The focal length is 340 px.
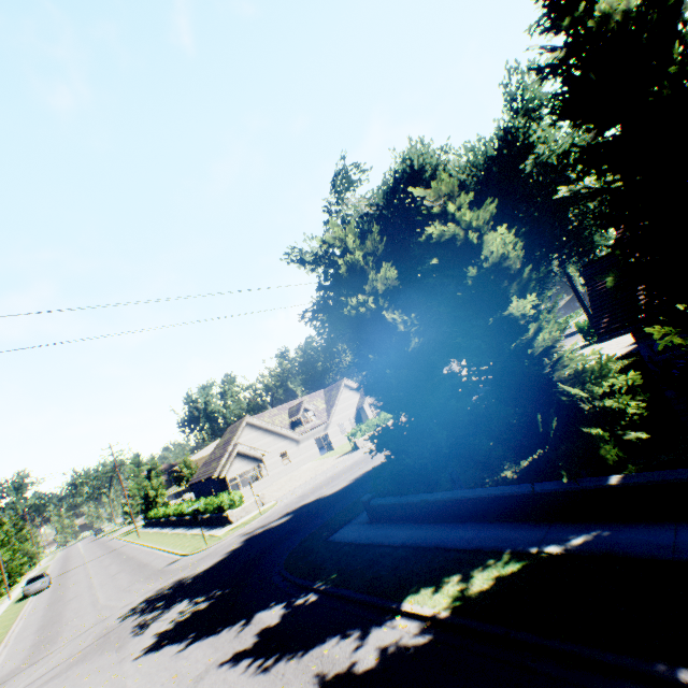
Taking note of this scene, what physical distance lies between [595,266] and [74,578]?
47199 millimetres

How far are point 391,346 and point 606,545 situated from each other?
696 cm

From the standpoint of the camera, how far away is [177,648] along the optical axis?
10.0 meters

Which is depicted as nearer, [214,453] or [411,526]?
[411,526]

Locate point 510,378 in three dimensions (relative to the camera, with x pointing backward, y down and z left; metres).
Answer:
(-8.98, 0.91, -4.34)

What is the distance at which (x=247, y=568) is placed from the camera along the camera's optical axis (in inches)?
555

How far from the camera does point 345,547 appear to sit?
37.9 ft

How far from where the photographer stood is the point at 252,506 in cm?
2547

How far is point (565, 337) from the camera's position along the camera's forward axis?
51.7m

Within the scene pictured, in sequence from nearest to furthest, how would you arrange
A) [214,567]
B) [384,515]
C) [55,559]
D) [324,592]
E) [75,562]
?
1. [324,592]
2. [384,515]
3. [214,567]
4. [75,562]
5. [55,559]

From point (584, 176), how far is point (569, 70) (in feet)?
7.02

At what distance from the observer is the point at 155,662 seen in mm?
9797

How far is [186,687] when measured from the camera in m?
8.02

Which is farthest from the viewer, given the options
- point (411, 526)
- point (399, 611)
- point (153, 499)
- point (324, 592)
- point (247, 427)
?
point (153, 499)

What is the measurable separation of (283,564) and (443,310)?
10.7 meters

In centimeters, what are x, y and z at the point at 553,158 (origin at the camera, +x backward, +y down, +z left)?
(-1118, -603, -680)

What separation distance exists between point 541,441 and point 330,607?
669cm

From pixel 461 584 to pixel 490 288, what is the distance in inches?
265

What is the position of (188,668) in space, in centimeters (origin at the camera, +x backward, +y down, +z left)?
(-879, 828, 397)

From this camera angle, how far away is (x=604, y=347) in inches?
1093

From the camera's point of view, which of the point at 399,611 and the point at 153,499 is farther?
the point at 153,499

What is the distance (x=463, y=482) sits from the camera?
12.9 m

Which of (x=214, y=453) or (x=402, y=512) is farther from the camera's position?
(x=214, y=453)
